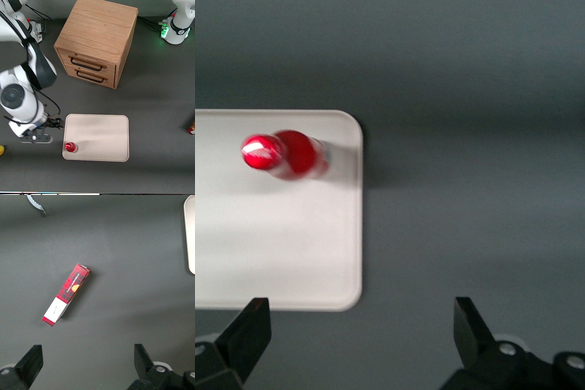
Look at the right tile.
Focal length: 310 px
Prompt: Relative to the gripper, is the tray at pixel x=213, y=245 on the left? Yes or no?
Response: yes

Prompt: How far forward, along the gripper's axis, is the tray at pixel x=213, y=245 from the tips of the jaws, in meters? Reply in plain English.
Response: To be level with the tray at pixel x=213, y=245, the gripper must still advance 0.263 meters.

